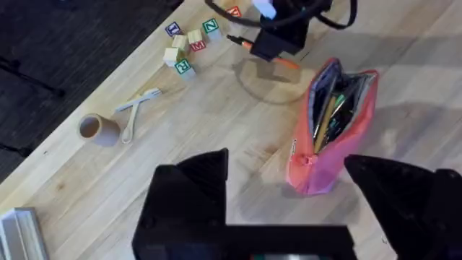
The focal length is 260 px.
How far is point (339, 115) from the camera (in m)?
0.445
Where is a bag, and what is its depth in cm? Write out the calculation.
Position in the image: (337, 89)
Opposite edges: (311, 194), (348, 74)
Size in the image = √((348 - 311)² + (194 - 74)²) = 126 px
True size ≈ 21.6 cm
Distance from the camera = focal length · true size / size in the image = 260 · 21.6 / 126 = 44.6 cm
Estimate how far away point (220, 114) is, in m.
0.534
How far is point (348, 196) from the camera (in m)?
0.445
